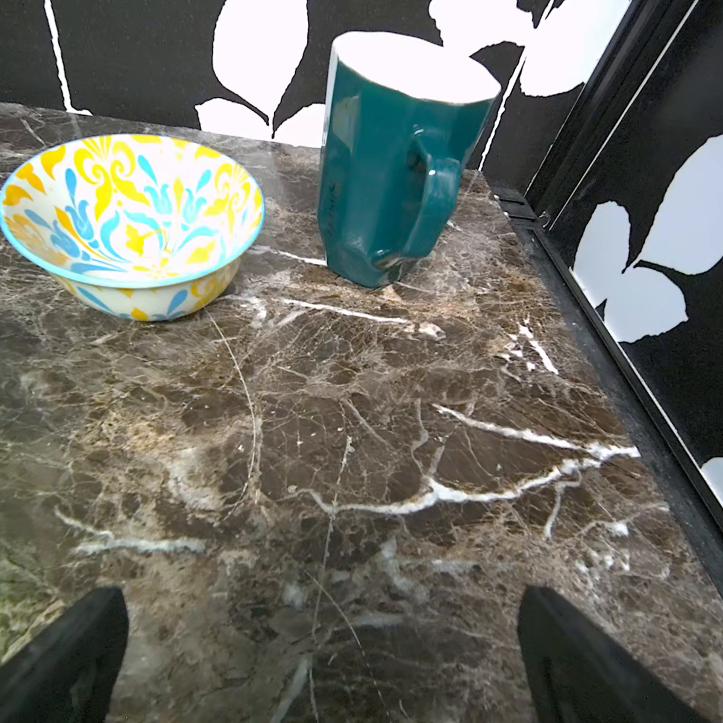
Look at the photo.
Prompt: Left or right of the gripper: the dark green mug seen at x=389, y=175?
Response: right

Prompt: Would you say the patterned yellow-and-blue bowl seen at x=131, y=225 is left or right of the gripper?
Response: left

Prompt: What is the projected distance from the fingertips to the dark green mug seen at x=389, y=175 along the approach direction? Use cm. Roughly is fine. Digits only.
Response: 16

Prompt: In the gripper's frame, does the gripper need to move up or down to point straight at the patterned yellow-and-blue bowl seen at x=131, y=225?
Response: up

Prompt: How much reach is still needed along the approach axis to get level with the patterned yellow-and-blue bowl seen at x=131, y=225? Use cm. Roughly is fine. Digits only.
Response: 19

